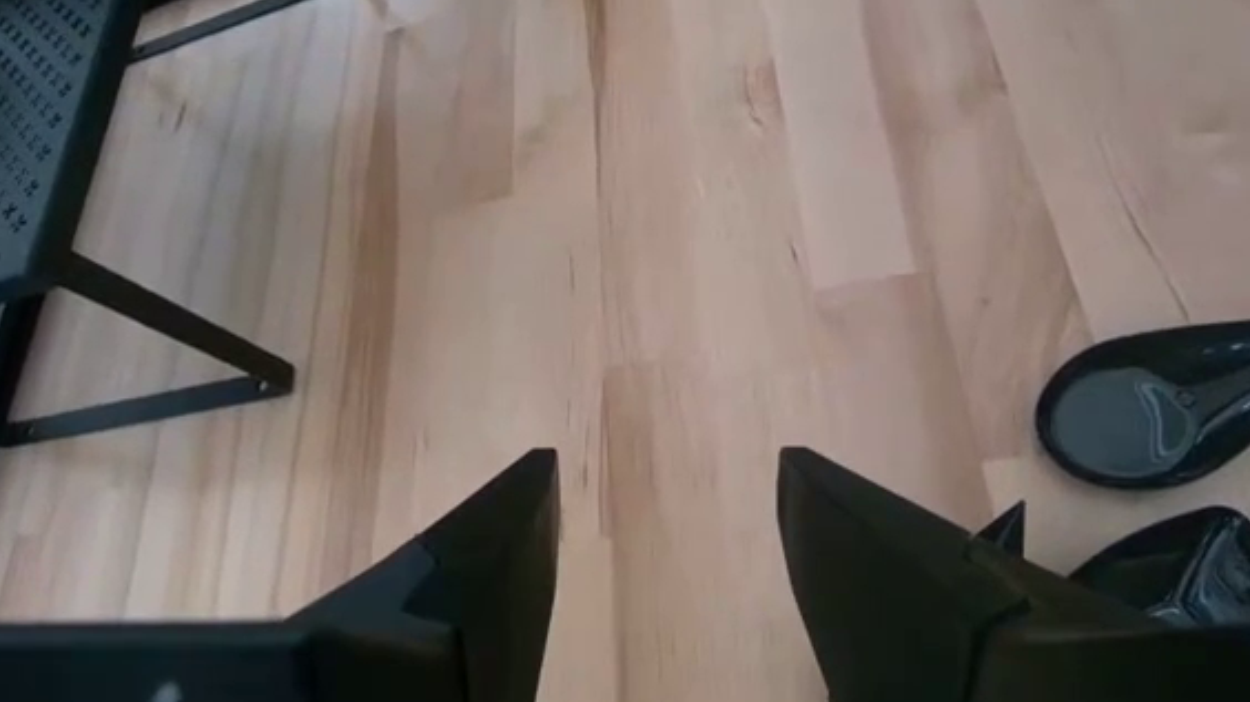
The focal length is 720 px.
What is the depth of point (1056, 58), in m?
0.300
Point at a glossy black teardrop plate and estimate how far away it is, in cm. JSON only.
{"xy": [1166, 397], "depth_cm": 23.0}
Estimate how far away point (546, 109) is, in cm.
38.4
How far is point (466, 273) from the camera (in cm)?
36.1
